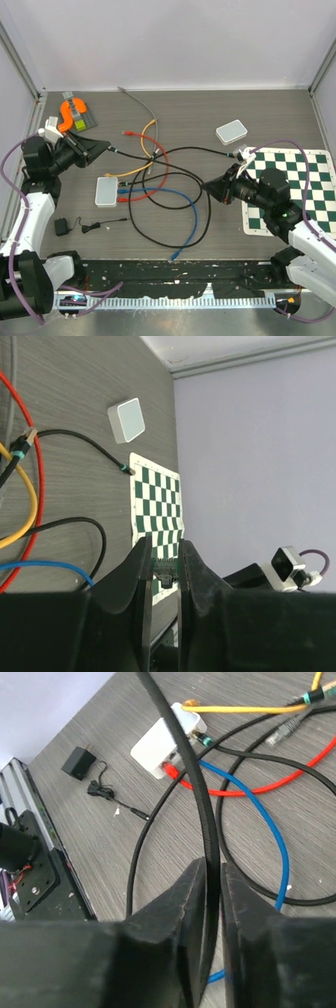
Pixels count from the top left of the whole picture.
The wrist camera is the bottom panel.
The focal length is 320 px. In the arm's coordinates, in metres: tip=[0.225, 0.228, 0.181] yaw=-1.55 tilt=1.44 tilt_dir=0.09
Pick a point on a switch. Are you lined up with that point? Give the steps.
Switch: pixel (155, 746)
Where the gripper would land if lowered straight down: (299, 939)
Offset right in the image ≈ -0.158 m
Offset up in the image ≈ 0.269 m
Image right, in the arm's axes = (cos(yaw), sin(yaw)) = (cos(-1.55), sin(-1.55)) = (0.021, -1.000)
Image up, in the arm's axes = (-sin(yaw), cos(yaw)) = (1.000, 0.021)
Move = offset right × image right + offset up × image up = -0.158 × (0.021, -1.000) + 0.269 × (1.000, 0.021) = (0.266, 0.164) m
Target = tip + move = (0.225, 0.228) + (0.266, 0.164) = (0.491, 0.392) m
Distance to move = √(0.266² + 0.164²) = 0.312 m
Lined up (within 0.02 m)? 0.312 ≥ 0.02, so no
